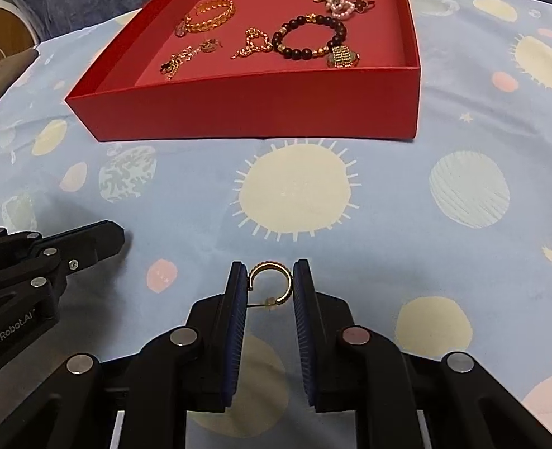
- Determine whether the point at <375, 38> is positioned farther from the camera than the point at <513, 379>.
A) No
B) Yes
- B
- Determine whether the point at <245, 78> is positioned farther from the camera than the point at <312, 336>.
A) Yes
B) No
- A
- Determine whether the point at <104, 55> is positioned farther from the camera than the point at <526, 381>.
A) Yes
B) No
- A
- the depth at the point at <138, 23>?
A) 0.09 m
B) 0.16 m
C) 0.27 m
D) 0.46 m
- C
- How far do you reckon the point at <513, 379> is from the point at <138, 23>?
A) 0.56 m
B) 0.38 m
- B
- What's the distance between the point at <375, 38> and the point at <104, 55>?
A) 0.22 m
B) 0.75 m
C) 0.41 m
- A
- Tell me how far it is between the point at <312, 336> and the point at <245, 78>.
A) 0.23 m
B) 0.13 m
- B
